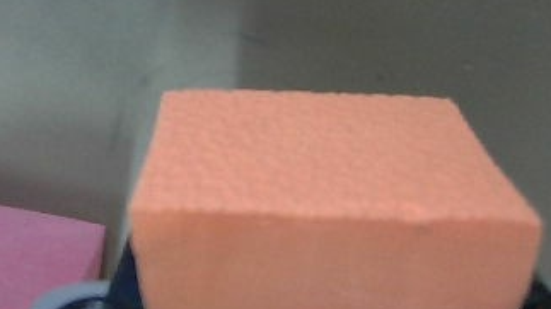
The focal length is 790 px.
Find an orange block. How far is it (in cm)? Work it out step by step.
Position in the image: (335, 246)
Edges: (140, 273), (531, 273)
Size in the image = 531 − 140 = 391 px
True size ≈ 5.5 cm
Depth = focal length × true size ÷ size in the image = 790 × 5.5 ÷ 391 = 11.1 cm
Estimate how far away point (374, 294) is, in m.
0.112
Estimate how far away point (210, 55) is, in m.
0.239
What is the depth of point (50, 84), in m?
0.242
